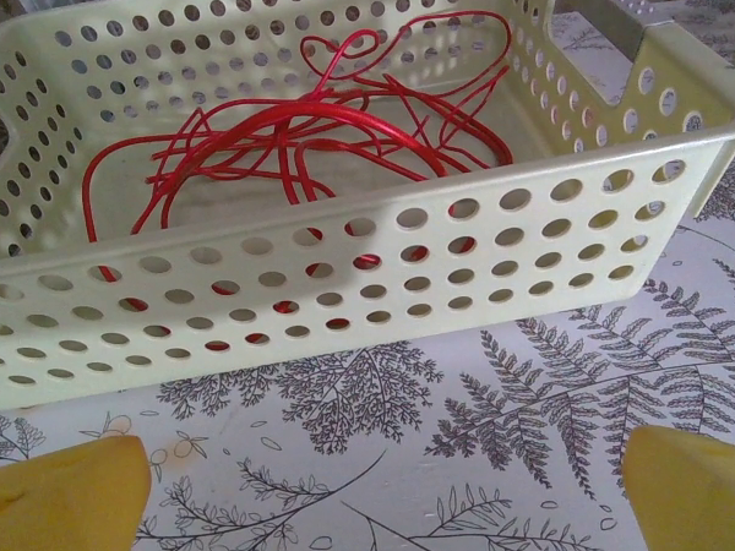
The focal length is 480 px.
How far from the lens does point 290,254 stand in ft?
0.45

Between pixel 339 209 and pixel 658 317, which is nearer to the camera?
pixel 339 209

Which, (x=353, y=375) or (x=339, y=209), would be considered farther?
(x=353, y=375)

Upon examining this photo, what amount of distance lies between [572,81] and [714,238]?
0.09m

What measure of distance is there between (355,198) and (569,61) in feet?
0.51

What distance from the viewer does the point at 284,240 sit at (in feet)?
0.44

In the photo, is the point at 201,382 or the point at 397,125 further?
the point at 397,125

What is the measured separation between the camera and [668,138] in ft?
0.41

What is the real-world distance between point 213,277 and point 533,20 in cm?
21.7

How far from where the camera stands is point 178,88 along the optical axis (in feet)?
0.97

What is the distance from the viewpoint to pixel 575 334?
0.18m

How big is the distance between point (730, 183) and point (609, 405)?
0.14 meters

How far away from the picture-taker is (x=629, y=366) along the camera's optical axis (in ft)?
0.56

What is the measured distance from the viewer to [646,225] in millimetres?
150

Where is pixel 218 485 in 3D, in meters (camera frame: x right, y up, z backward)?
(-0.051, -0.072, -0.163)

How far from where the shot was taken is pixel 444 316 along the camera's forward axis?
0.577 feet

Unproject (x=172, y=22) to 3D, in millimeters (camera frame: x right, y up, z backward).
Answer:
(-113, 146, -277)

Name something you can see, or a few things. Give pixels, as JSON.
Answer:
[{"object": "red cable", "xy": [310, 140]}]
